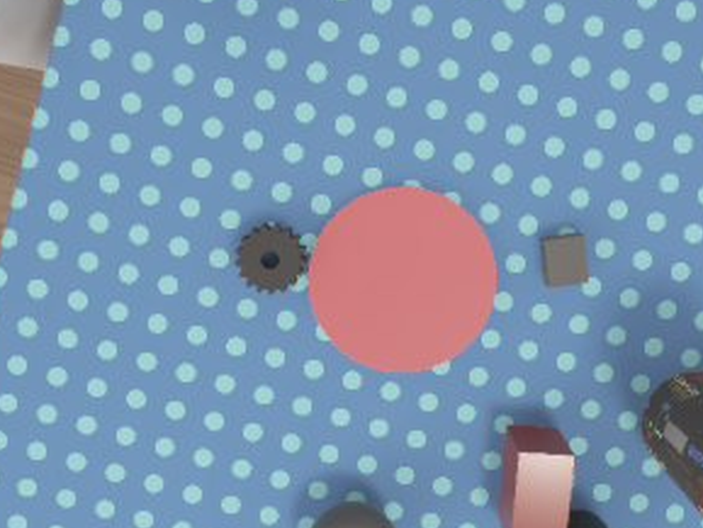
Distance of pixel (x=113, y=273) from the lens?
A) 22 centimeters B) 42 centimeters
B
Pixel (x=460, y=339) is how far from the camera?
A) 19 centimeters B) 42 centimeters
B
What's the depth of the coaster near (x=402, y=278) in this frame?
A) 23 centimeters B) 41 centimeters
B
Please tell me the depth of pixel (x=451, y=436) as seen from the camera.
A) 90 centimeters B) 43 centimeters C) 189 centimeters
B
Could you tell me how far apart the coaster near (x=402, y=278) and the block near (x=536, y=490) really are?
A) 21 centimeters B) 39 centimeters C) 12 centimeters D) 6 centimeters
C
